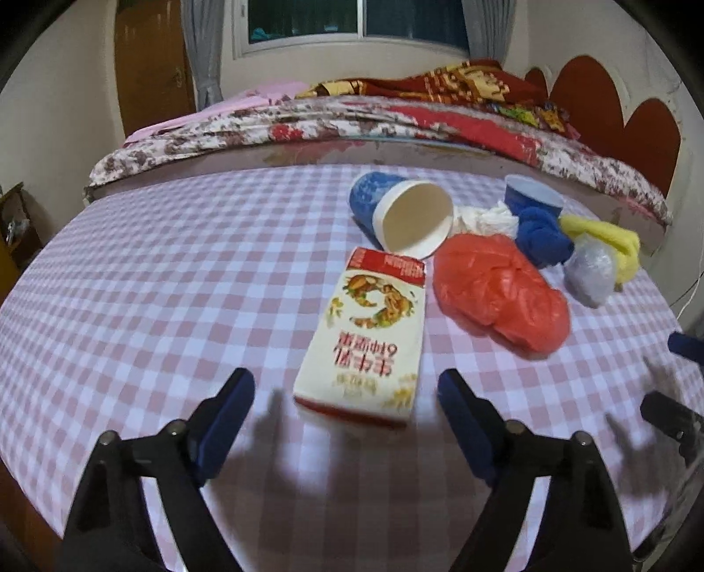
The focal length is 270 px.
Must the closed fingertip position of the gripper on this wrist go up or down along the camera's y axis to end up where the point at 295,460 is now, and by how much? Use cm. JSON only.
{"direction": "down", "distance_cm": 4.3}

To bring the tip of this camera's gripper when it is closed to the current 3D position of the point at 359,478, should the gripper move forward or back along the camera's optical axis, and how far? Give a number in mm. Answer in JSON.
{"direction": "back", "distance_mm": 23}

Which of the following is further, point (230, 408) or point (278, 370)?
point (278, 370)

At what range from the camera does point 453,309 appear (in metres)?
0.182

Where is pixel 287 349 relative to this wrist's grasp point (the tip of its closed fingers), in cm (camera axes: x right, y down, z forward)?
(-3.4, -0.5, 3.0)

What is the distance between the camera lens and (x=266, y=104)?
0.580 meters

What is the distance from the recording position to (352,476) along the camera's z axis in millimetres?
108

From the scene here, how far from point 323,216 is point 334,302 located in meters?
0.165

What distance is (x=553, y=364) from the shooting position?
14.2 centimetres

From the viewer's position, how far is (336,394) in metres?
0.103

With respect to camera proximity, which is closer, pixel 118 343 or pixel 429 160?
pixel 118 343

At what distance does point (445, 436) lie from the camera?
120mm

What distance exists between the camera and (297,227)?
262 millimetres

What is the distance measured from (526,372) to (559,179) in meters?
0.540

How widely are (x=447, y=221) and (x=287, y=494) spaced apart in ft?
0.749

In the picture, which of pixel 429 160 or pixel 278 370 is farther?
pixel 429 160

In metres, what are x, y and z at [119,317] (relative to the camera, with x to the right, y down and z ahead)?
(-0.196, 0.015, 0.175)

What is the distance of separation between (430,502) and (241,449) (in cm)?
9.7

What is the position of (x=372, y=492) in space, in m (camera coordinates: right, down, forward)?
(0.014, 0.089, 0.102)

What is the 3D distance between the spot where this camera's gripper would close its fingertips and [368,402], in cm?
3.2

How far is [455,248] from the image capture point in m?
0.173

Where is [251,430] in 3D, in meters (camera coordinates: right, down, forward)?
(-0.048, 0.068, 0.123)

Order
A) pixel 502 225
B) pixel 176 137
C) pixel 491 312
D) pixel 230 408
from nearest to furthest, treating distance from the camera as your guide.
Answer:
pixel 230 408 < pixel 491 312 < pixel 502 225 < pixel 176 137

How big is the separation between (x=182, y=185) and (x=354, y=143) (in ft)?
1.036

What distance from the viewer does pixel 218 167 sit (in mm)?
449

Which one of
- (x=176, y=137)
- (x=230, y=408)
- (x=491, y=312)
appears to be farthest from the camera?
(x=176, y=137)

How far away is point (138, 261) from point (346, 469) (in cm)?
28.2
